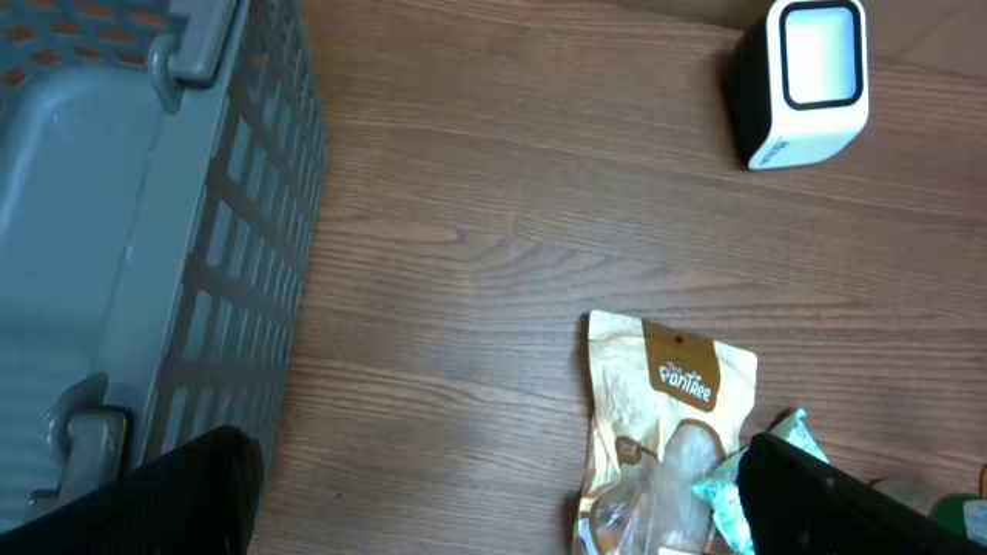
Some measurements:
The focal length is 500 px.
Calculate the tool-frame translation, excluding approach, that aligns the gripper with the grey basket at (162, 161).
Left by 9.0 cm, then up by 4.1 cm.
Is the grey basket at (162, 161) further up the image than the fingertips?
Yes.
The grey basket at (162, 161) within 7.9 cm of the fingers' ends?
No.
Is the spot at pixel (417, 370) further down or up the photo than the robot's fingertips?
Up.
